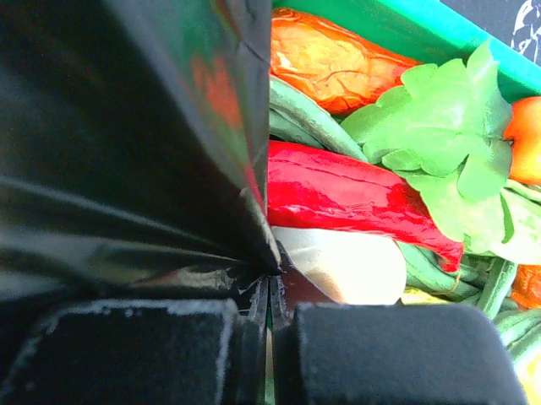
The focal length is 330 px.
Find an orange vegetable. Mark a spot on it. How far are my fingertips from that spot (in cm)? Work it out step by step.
Where the fingertips would meet: pixel (269, 249), depth ~ 14.9 cm
Orange vegetable: pixel (522, 131), depth ~ 15.3 cm
Ahead = object depth - fingertip depth = 15.3 - 14.9 = 0.4 cm
Right of the fingertips ~ 11.8 cm
Down from the fingertips ~ -5.4 cm
Distance = sqrt(ahead**2 + right**2 + down**2) = sqrt(0.4**2 + 11.8**2 + (-5.4)**2) = 13.0 cm
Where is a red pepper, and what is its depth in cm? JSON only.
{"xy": [319, 189], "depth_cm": 12.3}
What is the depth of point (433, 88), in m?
0.135
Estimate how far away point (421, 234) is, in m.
0.127
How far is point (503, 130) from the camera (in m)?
0.153
